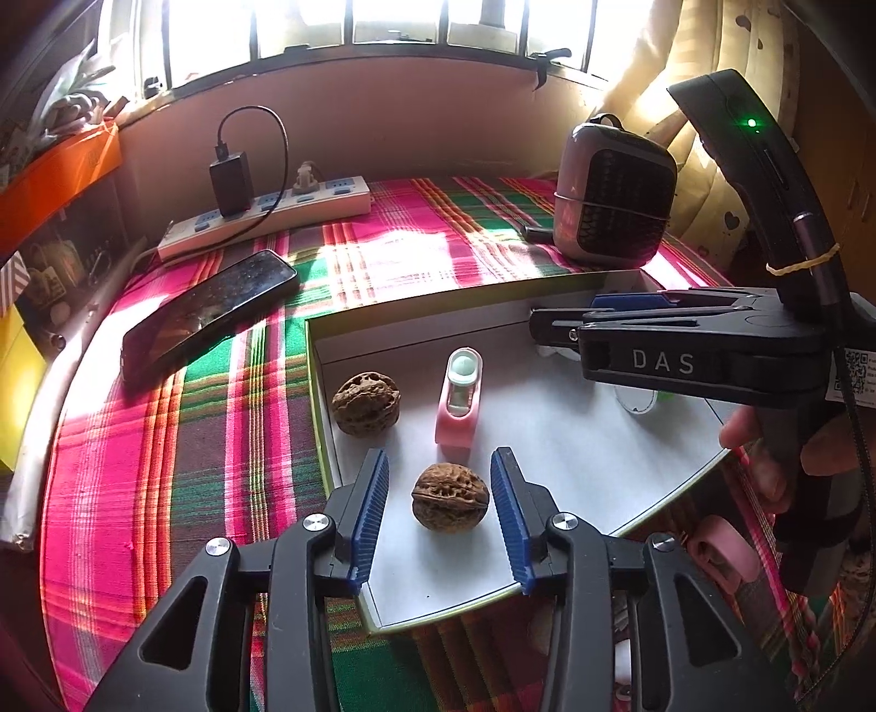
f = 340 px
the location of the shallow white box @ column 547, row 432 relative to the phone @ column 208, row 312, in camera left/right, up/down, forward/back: 22.6 cm right, 7.5 cm down and 3.8 cm back
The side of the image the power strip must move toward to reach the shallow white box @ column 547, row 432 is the right.
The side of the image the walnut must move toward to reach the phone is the left.
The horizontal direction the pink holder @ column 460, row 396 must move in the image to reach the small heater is right.
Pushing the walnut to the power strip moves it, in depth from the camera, farther
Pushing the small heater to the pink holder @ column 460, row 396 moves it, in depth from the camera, closer
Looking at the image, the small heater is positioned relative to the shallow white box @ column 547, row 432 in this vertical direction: up.
